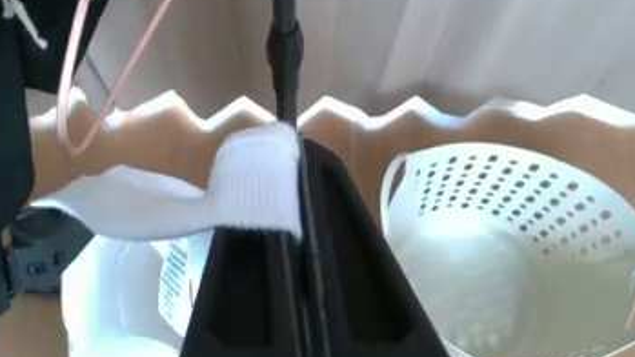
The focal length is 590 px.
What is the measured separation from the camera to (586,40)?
120.3cm

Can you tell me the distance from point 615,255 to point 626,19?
1.396 ft

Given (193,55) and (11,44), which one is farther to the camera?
(193,55)

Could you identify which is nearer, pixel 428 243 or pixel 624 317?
pixel 624 317

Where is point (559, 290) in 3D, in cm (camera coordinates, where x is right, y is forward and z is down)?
(46.7, 121.6, 21.9)

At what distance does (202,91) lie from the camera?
1.346 metres

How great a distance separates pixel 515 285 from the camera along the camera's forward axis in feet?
4.249

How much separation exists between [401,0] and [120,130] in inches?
29.86

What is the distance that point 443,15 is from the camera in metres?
1.160

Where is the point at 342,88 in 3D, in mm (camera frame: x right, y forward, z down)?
(56, 1418, -213)

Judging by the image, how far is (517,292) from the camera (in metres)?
1.288

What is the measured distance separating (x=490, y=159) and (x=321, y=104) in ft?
1.596

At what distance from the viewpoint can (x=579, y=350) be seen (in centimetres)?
102.0

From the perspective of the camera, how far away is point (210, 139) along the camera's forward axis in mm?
1439

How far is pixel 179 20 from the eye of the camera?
112.5 centimetres

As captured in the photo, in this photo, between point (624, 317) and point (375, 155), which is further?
point (375, 155)

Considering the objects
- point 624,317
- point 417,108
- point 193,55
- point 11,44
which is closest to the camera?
point 11,44

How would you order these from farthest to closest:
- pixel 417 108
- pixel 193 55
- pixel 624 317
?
pixel 417 108
pixel 193 55
pixel 624 317

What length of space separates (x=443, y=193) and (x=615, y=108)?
50.6cm

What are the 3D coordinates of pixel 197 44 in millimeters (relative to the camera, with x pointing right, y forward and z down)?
(-250, 1205, -277)

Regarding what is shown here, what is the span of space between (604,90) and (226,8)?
840 mm

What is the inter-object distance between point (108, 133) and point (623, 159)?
4.019 ft

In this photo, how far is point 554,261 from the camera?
1254 millimetres
